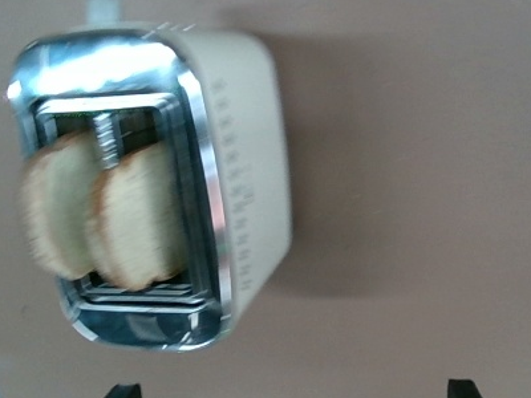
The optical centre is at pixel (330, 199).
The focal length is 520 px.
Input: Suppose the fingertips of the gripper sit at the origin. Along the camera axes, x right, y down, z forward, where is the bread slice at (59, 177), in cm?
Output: (-17.9, -7.8, 19.2)
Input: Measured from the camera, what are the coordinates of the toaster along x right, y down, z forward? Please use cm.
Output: (-9.3, -7.2, 34.3)
